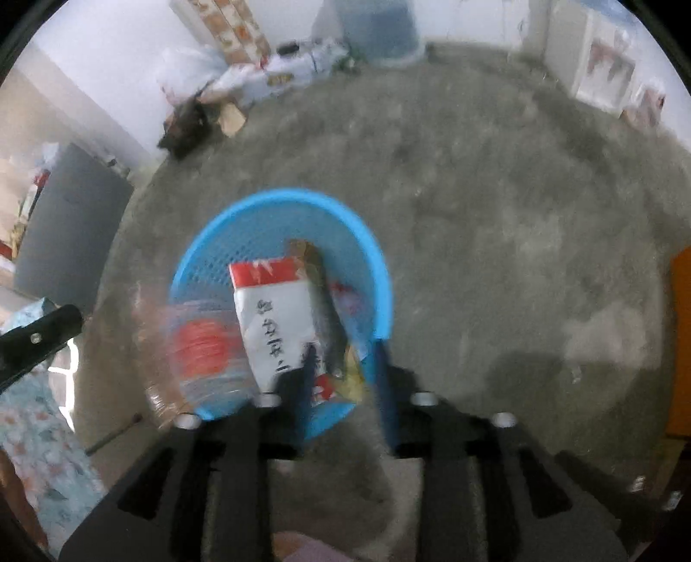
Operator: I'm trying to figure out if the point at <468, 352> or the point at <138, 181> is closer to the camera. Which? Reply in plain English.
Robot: Between the point at <138, 181> and the point at <468, 352>, the nearer to the camera turns out to be the point at <468, 352>.
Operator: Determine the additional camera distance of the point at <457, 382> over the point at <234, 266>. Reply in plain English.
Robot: The offset in depth of the point at <457, 382> relative to the point at <234, 266> is 0.117 m.
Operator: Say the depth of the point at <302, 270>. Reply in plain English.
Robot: The range from the camera to the point at <302, 270> is 0.306 m.
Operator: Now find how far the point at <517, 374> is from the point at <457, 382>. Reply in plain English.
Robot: The actual distance between the point at <457, 382> and the point at <517, 374> is close to 0.104 m.
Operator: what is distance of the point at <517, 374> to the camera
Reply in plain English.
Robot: The z-distance from the camera to the point at <517, 374> is 0.342 m.
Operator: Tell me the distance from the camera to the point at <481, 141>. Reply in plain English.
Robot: The distance between the lens and the point at <481, 141> is 0.470 m.
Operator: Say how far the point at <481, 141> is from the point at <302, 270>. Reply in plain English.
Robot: As the crow flies, the point at <481, 141> to the point at <302, 270> is 0.491 m.
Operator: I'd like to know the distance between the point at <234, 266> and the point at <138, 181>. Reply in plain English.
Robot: Measured point to point, the point at <234, 266> and the point at <138, 181> are 1.044 m apart.
